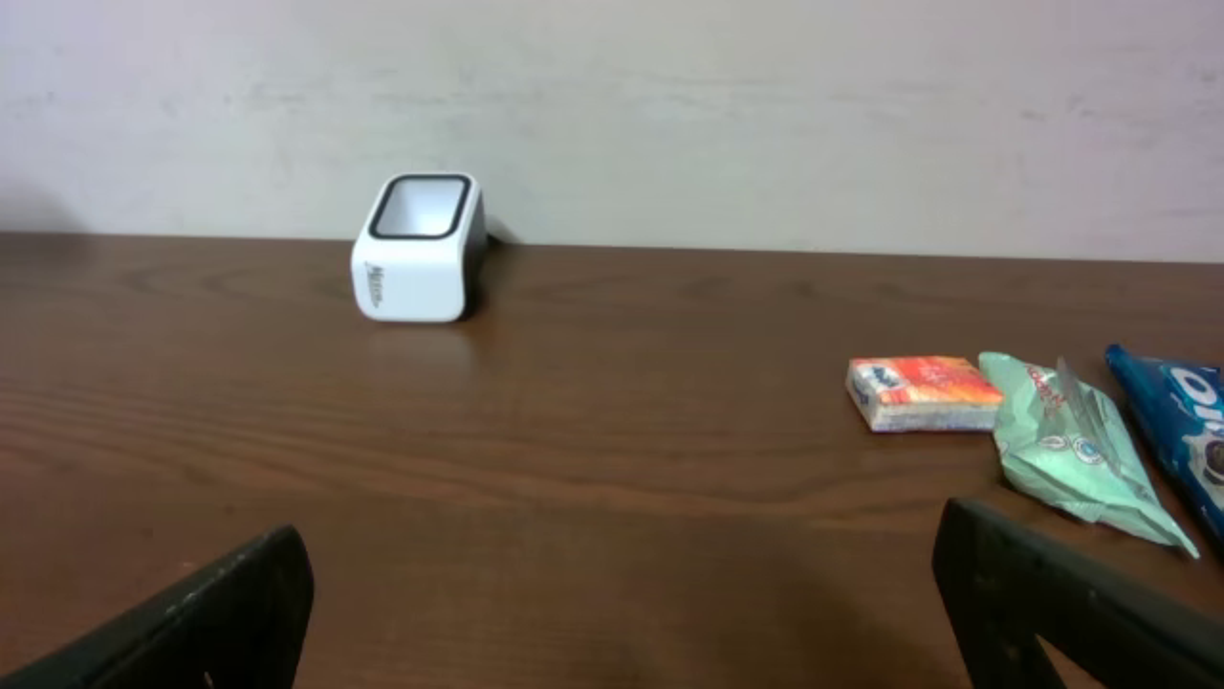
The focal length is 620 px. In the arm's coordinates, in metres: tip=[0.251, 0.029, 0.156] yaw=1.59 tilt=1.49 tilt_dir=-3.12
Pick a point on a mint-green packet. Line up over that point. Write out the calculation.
Mint-green packet: pixel (1094, 485)
Going straight down, the gripper lands: below the image
Gap right in the image ≈ 0.235 m
Gap up in the image ≈ 0.165 m
Image right, in the arm's axes = (cos(yaw), sin(yaw)) = (cos(1.59), sin(1.59)) = (-0.019, 1.000)
Image up, in the arm's axes = (-sin(yaw), cos(yaw)) = (-1.000, -0.019)
Move = gap right × image right + gap up × image up = 0.235 × (-0.019, 1.000) + 0.165 × (-1.000, -0.019) = (-0.169, 0.232) m
Goal = tip + move = (0.251, 0.029) + (-0.169, 0.232) = (0.082, 0.261) m
Length of the move = √((-0.169)² + 0.232²) = 0.287 m
Already lined up (within 0.02 m)? 0.287 ≥ 0.02, so no
